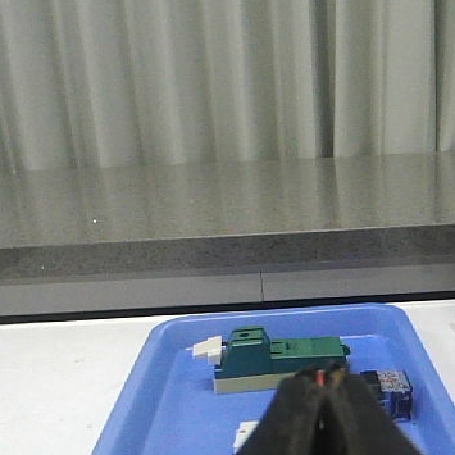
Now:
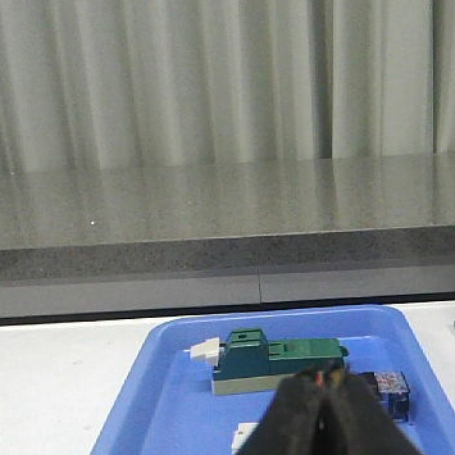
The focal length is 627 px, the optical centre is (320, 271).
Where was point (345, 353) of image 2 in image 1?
[347, 351]
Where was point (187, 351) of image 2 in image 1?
[189, 350]
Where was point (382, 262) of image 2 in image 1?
[384, 261]
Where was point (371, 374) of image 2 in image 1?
[372, 373]
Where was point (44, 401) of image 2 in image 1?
[45, 400]
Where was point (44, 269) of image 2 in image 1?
[45, 268]
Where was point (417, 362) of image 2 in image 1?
[419, 361]
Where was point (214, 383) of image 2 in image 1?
[216, 382]
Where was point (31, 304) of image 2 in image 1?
[32, 302]
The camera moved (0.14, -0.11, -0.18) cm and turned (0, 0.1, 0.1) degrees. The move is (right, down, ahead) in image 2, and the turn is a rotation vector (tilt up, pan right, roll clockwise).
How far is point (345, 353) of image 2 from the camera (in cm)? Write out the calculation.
Same point in image 1: (347, 351)
Lens distortion: small
Without the rotation = (347, 351) rotated by (0, -0.1, -0.1) degrees = (346, 351)
Parallax in y = 351 - 353 = -2 px, too small to triangulate
Depth ≈ 59.2 cm
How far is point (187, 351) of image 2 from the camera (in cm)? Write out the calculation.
Same point in image 1: (189, 350)
Lens distortion: small
Without the rotation = (189, 350) rotated by (0, -0.1, -0.1) degrees = (188, 350)
Parallax in x = 188 - 187 = 1 px, too small to triangulate
Depth ≈ 65.0 cm
